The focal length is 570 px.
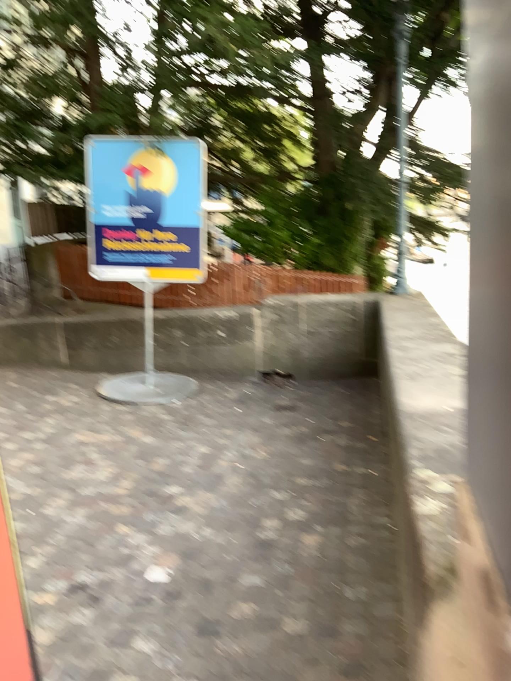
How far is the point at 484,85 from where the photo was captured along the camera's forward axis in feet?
2.76

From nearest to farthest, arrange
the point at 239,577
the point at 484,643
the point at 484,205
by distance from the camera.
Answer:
the point at 484,205
the point at 484,643
the point at 239,577

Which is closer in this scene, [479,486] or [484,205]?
[484,205]

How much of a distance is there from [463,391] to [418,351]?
756mm

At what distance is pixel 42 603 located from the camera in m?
2.28

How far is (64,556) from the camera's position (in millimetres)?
2621

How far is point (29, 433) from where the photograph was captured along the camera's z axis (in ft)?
14.2

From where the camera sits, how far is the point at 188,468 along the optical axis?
3598 mm

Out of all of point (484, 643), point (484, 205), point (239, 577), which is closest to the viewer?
point (484, 205)

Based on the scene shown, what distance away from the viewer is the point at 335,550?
2.55m

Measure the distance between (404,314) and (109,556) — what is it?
9.19ft

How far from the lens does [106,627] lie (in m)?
2.13

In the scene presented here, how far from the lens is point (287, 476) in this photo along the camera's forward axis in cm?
340

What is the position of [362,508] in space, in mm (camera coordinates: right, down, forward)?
(542, 872, 2934)

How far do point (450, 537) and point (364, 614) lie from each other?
3.49ft

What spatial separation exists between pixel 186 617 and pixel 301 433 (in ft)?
6.91

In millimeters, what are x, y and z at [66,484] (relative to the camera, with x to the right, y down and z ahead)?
(-1132, 868, 3400)

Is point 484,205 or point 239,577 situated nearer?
point 484,205

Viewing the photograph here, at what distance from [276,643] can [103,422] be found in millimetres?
2909

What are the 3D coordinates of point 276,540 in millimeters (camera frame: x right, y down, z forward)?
(95, 947, 2682)

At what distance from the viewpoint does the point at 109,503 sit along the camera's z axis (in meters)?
3.14

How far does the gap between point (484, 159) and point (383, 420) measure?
3.72m
